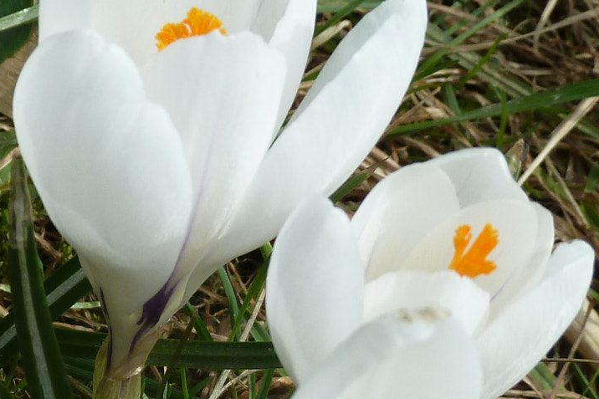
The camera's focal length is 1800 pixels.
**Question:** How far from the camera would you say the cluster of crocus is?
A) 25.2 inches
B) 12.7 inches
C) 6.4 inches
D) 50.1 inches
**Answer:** C)

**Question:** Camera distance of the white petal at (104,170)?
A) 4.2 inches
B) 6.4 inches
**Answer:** B)

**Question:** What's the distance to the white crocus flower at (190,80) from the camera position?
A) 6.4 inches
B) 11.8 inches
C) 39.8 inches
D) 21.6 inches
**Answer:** A)

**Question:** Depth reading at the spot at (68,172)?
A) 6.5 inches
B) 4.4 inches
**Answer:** A)

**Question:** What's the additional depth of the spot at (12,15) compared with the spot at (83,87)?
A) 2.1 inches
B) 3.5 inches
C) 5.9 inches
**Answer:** B)

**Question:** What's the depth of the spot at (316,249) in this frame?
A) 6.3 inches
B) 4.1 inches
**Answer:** A)

